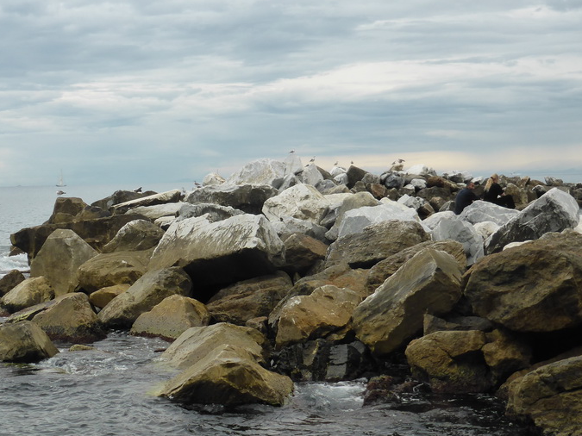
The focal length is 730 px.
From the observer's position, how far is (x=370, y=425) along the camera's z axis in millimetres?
11308

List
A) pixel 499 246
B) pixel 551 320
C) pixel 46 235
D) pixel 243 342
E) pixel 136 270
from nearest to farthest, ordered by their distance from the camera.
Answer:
1. pixel 551 320
2. pixel 243 342
3. pixel 499 246
4. pixel 136 270
5. pixel 46 235

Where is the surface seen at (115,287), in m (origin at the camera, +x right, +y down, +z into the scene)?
(-4.80, 1.91, 19.97)

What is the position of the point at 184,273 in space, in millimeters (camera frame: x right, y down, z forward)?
(-2709, 1425, 18596)

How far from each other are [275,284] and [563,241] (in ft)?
24.7

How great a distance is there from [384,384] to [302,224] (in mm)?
10976

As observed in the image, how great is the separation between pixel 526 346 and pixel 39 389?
29.8ft

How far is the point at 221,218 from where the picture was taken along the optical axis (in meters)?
24.6

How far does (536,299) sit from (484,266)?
119cm

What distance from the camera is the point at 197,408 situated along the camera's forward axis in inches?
480

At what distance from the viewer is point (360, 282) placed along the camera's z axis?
16.2m

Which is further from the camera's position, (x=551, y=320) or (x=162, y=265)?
(x=162, y=265)

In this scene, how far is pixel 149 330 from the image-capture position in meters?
17.5

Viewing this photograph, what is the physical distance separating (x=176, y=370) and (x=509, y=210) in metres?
12.5

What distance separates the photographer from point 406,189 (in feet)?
132

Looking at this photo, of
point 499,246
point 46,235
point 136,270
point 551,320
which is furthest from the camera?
point 46,235

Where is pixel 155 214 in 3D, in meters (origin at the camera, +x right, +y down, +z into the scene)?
(-5.50, -0.12, 29.65)

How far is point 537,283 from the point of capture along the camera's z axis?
12040 mm

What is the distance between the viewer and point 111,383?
14117 mm

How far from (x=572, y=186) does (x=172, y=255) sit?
49681 millimetres

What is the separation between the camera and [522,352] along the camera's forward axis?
40.3 ft

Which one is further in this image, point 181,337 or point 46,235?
point 46,235

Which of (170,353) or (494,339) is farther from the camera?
(170,353)
